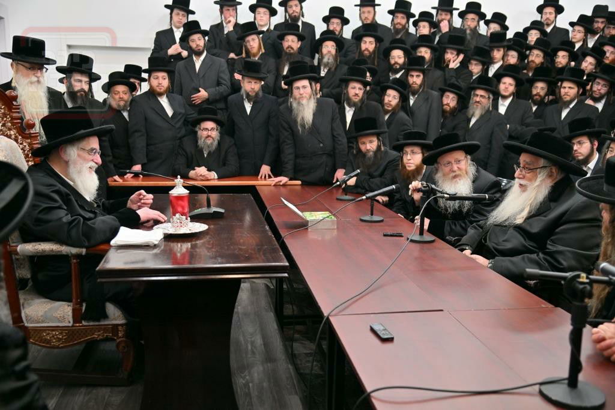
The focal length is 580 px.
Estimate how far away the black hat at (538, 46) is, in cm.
620.0
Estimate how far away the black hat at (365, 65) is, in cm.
585.0
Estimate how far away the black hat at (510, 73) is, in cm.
560.0
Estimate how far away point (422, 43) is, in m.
6.277
